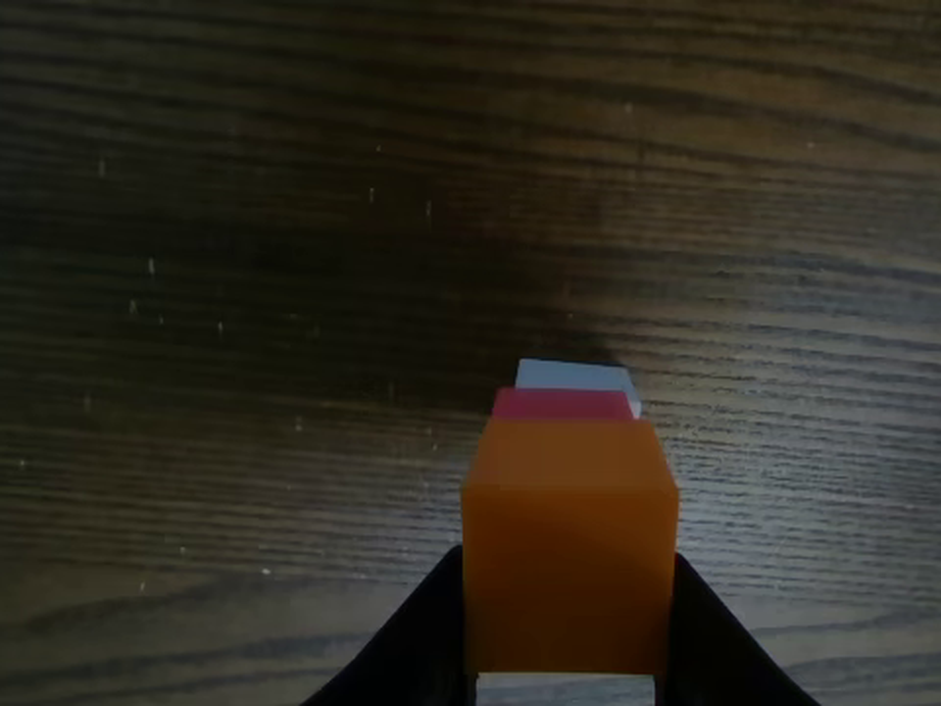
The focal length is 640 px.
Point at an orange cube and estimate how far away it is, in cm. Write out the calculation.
Position in the image: (569, 489)
Endpoints: (462, 545), (674, 548)
Span in the image = √((674 − 462)² + (548 − 545)²) = 212 px
Physical span ≈ 2.7 cm
Depth = focal length × physical span / span in the image = 640 × 2.7 / 212 = 8.2 cm
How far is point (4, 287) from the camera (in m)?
0.146
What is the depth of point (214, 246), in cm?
14.4
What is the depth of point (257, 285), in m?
0.146
